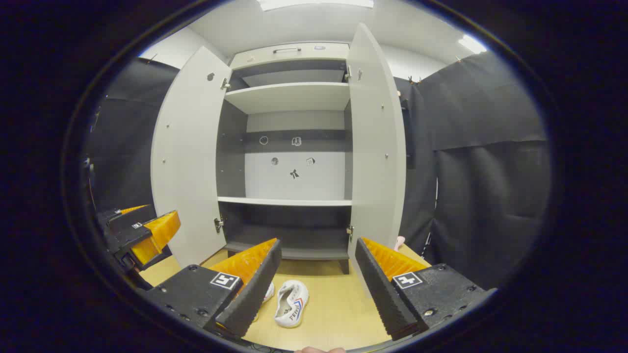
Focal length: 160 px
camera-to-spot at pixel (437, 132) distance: 822 mm
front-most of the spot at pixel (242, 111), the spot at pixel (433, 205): The spot at pixel (242, 111)
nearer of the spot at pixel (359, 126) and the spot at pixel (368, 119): The spot at pixel (368, 119)
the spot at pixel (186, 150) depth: 315 mm
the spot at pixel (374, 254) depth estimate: 113 mm
